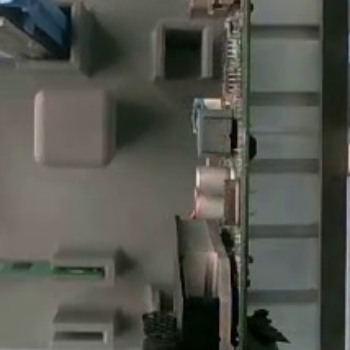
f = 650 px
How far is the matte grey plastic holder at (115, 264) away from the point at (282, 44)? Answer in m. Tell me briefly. About 0.160 m apart.
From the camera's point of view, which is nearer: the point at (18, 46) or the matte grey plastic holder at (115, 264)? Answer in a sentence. The point at (18, 46) is in front.
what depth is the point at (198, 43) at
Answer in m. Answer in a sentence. I'd say 0.340 m.
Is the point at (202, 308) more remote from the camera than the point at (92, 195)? No
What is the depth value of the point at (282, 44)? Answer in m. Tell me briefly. Approximately 0.380 m.
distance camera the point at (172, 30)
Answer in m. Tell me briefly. About 0.336 m from the camera.
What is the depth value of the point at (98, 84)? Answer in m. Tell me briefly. 0.374 m.
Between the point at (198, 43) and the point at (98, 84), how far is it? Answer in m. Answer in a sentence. I get 0.069 m.
